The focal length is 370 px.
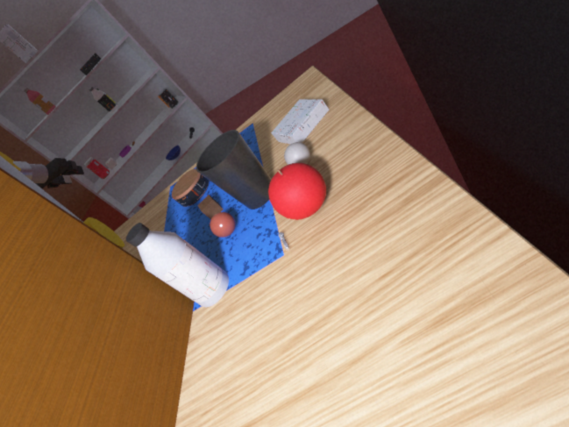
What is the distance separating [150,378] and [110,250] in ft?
0.55

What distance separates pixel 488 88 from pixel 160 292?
0.63 metres

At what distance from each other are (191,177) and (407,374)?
23.15 inches

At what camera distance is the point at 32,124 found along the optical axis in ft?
7.05

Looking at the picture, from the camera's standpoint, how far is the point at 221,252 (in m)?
0.61

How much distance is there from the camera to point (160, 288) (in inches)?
20.55

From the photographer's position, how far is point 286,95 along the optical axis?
32.95 inches

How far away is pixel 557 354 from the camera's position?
0.923 feet

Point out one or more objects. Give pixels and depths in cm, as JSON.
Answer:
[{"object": "cube", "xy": [209, 207], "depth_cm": 67.6}, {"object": "ball", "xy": [223, 224], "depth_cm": 59.6}, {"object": "can", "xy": [189, 188], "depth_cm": 75.7}, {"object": "box", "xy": [300, 121], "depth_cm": 66.6}]

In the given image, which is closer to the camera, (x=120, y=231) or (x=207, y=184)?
(x=207, y=184)

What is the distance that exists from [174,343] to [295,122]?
42.1 cm

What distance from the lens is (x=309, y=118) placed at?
66.3 cm

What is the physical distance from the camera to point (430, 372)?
321 millimetres

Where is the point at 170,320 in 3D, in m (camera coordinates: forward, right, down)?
(0.510, -0.161, 0.150)

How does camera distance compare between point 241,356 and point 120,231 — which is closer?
point 241,356

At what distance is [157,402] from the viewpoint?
435 mm

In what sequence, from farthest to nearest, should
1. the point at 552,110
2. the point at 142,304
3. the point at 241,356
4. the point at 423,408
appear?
1. the point at 552,110
2. the point at 142,304
3. the point at 241,356
4. the point at 423,408

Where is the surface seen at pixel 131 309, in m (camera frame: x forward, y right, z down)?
(0.463, -0.196, 0.122)
